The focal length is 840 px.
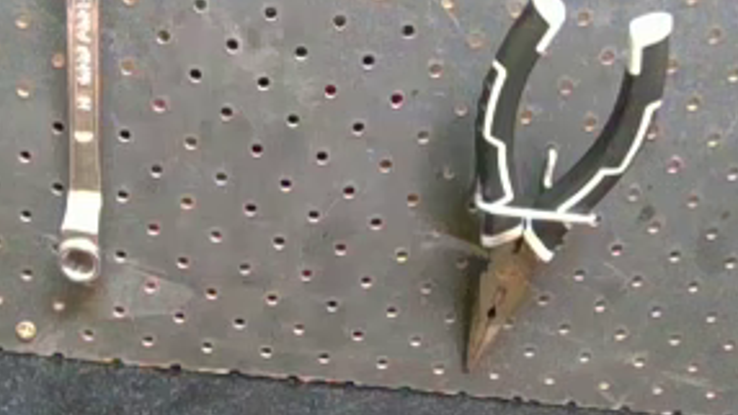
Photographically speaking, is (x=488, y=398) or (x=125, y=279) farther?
(x=488, y=398)

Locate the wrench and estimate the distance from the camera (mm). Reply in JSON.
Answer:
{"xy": [81, 55], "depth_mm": 307}

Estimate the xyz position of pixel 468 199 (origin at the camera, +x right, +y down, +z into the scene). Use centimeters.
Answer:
(4.0, -0.2, 34.9)

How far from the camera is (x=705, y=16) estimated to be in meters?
0.333

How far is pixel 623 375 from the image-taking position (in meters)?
0.385

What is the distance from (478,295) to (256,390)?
0.344 feet

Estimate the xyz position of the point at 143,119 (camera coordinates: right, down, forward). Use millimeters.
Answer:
(-88, -34, 325)

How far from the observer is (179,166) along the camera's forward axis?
0.332m

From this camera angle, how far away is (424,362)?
0.373 metres

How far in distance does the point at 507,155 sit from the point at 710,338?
0.147m

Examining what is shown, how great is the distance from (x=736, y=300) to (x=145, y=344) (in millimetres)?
260

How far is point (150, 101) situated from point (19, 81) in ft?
0.165

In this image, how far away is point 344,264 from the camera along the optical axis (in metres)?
0.353

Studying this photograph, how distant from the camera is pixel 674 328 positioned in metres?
0.379

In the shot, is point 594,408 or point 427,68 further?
point 594,408

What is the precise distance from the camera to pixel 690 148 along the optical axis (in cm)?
35.0

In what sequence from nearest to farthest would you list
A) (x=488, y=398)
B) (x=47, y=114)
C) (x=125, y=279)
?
(x=47, y=114)
(x=125, y=279)
(x=488, y=398)

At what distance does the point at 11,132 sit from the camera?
0.322 metres
